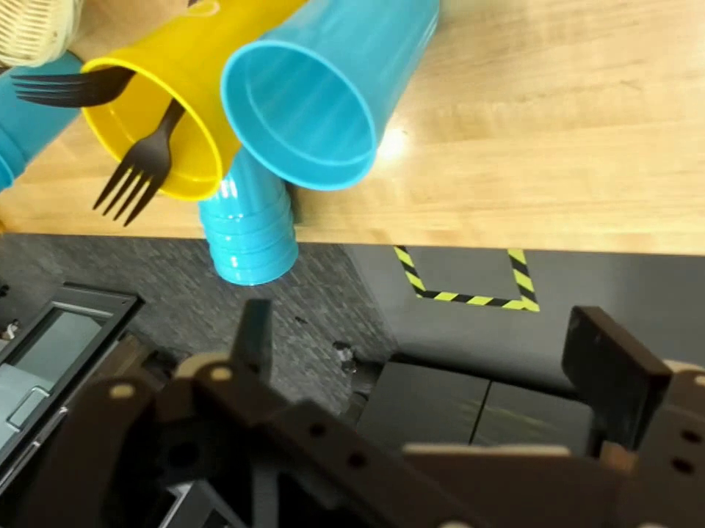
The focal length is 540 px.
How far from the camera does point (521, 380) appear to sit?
2388 mm

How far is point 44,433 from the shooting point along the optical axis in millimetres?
3151

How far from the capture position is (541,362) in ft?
7.27

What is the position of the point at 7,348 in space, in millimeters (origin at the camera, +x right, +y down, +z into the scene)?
(-2479, 611, 3745)

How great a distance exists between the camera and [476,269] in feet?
6.47

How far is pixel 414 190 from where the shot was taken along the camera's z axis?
1.321 feet

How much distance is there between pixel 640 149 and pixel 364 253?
190.8 cm

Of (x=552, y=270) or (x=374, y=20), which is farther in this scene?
(x=552, y=270)

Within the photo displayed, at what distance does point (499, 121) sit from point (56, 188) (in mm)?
560

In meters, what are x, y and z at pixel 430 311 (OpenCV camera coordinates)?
(0.332, 0.203, 2.328)

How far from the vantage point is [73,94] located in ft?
0.85

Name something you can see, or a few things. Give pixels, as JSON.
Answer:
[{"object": "yellow cup", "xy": [211, 70]}]

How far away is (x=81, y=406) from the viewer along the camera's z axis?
0.10 m

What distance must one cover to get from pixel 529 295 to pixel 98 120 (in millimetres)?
1875

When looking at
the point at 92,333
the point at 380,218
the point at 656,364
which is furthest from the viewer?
the point at 92,333

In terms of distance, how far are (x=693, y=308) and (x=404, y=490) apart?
6.183 ft

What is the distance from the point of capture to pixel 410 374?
2.47 metres

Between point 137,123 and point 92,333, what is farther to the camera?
point 92,333
